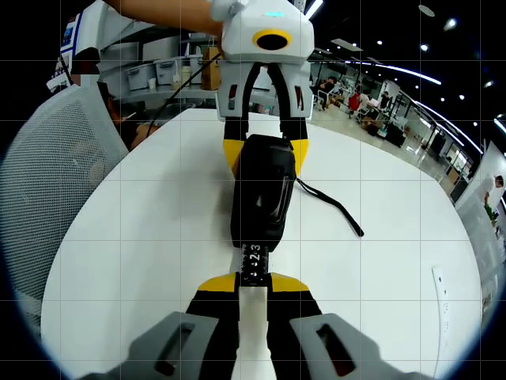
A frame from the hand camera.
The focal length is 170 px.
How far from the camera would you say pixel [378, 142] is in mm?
Roughly 3112mm.

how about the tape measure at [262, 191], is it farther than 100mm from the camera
Yep.

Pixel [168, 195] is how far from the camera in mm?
Roughly 193mm.

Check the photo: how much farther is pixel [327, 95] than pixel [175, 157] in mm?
Roughly 3429mm.

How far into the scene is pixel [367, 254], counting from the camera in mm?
Roughly 167mm.

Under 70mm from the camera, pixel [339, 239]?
Nope.

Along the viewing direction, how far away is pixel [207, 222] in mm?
Roughly 175mm.

